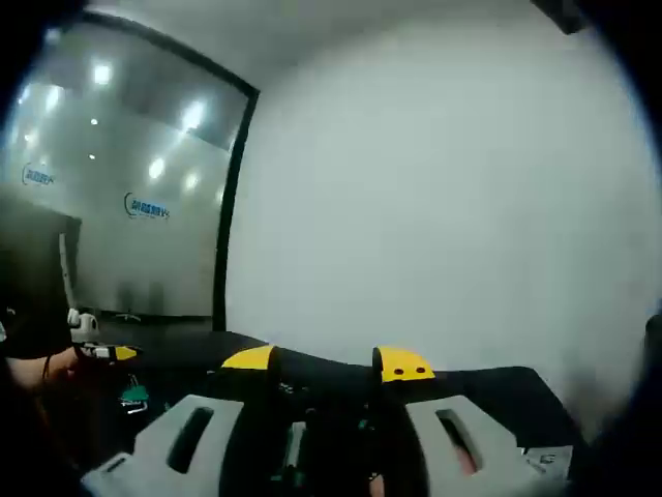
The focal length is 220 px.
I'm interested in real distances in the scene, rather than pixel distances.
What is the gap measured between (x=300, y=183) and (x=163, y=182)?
2.200ft

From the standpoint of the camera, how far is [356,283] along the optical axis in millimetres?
656

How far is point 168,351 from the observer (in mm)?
442

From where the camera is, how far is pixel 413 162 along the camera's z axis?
1.992 feet

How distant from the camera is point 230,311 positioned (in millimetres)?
992

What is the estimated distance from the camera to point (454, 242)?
0.514 meters

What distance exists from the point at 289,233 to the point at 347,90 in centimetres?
69.2

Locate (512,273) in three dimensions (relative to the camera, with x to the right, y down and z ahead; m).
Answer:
(0.468, 0.067, 0.410)

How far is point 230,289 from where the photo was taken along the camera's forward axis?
3.321ft

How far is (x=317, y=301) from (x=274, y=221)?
0.387m

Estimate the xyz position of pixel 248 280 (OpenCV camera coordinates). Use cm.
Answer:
(-35.8, 14.7, 93.5)

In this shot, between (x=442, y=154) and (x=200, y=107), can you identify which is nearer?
(x=442, y=154)

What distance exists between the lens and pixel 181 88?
79.1 cm

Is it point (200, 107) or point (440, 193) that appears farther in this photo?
point (200, 107)

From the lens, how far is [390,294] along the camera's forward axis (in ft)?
1.945

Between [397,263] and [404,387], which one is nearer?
[404,387]

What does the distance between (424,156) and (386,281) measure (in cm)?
39.7
